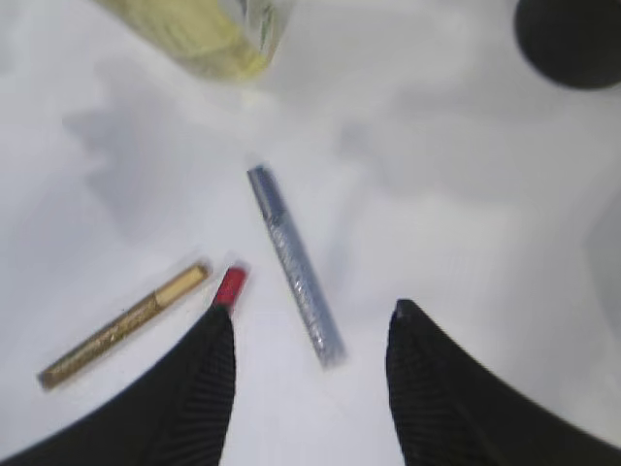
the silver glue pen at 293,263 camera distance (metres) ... 0.285
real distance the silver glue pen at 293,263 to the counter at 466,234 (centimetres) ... 10.4
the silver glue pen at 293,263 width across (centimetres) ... 1.7
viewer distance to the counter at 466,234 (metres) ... 0.283
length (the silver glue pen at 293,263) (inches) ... 5.1
